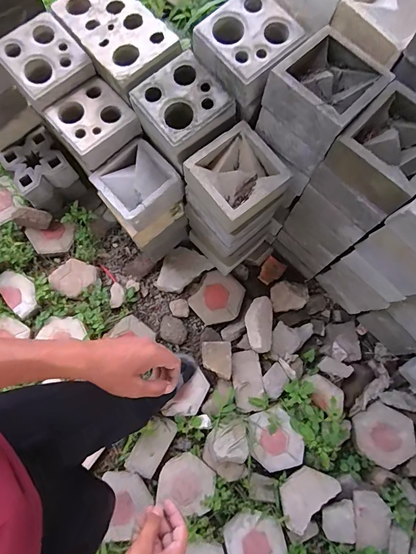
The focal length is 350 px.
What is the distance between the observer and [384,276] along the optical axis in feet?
3.270

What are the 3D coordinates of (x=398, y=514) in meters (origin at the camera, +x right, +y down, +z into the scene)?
(0.602, 0.749, 1.114)

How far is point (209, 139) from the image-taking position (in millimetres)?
941

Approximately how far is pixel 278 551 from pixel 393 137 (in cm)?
130.9

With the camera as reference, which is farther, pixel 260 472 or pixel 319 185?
pixel 260 472

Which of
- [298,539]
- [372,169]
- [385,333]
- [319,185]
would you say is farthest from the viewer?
[385,333]

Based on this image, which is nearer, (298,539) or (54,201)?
(298,539)

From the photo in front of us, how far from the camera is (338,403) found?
121.5 cm

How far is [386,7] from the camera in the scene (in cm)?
88.2

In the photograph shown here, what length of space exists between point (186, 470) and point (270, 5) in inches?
55.38

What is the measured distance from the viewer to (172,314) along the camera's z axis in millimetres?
1358

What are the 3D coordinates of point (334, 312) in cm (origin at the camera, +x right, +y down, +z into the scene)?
(49.6, 13.8, 138.8)

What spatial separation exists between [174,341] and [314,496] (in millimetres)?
704

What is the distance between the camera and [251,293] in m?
1.364

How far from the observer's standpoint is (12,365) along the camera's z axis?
378 millimetres

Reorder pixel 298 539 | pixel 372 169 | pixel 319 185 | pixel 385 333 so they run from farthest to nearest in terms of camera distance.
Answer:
1. pixel 385 333
2. pixel 298 539
3. pixel 319 185
4. pixel 372 169

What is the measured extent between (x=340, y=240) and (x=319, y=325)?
0.439 metres

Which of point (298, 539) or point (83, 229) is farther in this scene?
point (83, 229)

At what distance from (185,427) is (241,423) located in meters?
0.198

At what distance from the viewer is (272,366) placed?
4.246ft

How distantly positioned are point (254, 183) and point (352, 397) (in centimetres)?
90.1

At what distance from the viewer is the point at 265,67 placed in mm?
829

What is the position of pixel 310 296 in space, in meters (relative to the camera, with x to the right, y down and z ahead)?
(0.402, 0.077, 1.392)
